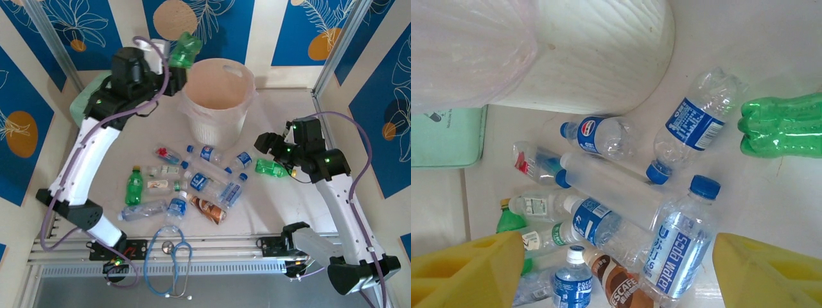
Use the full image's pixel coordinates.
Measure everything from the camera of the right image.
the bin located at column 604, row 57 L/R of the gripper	left
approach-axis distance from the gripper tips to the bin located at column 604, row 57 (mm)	209
